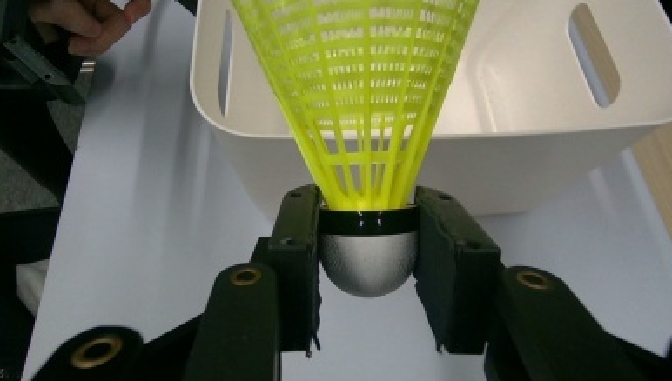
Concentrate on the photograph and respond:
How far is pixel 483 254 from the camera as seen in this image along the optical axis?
7.1cm

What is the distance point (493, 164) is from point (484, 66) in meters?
0.20

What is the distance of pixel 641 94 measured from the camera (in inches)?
8.88

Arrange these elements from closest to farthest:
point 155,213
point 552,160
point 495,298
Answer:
point 495,298
point 552,160
point 155,213

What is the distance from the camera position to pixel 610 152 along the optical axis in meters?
0.21

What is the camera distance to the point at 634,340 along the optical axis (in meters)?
0.29

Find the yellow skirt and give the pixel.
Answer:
(356, 75)

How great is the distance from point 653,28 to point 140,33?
0.43m

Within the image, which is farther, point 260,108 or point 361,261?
point 260,108

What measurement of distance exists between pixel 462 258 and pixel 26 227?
0.59 m

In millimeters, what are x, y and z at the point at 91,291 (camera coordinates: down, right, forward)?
(78, -189, 287)

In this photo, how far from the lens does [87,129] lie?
13.44 inches

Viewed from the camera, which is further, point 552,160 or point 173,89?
point 173,89

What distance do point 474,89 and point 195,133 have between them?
26.9 cm

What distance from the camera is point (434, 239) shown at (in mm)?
84

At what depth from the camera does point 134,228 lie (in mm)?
308

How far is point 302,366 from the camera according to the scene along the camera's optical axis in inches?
10.69

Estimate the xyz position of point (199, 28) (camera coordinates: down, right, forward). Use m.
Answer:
(-0.087, -0.073, 0.199)
